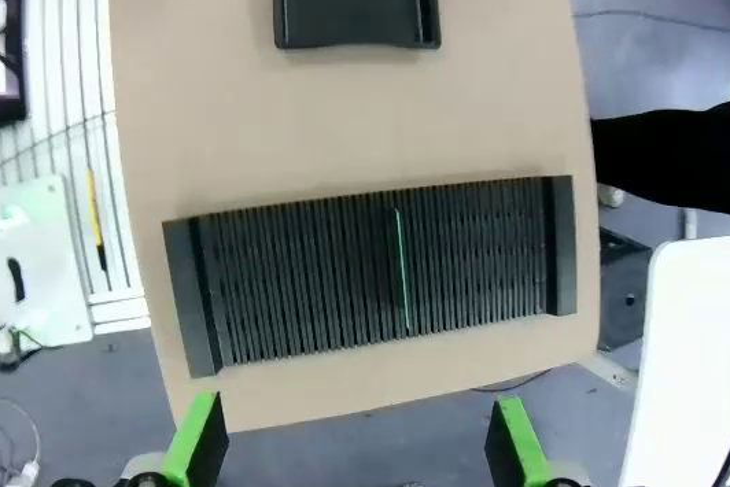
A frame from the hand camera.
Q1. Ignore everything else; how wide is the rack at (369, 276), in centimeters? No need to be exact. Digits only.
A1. 18

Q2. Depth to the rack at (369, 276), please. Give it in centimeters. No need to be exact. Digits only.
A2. 56

